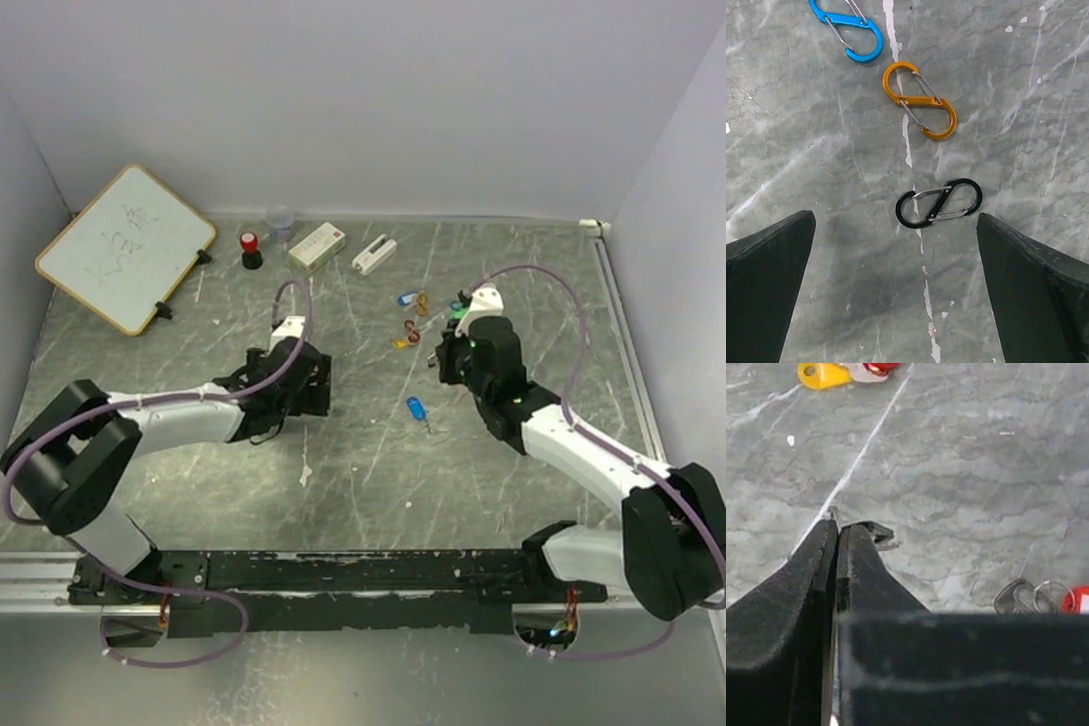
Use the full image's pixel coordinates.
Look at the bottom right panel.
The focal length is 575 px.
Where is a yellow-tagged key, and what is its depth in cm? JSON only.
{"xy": [821, 371], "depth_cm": 28.7}
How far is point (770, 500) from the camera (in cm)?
27.8
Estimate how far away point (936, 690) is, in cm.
3.1
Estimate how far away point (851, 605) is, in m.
0.089
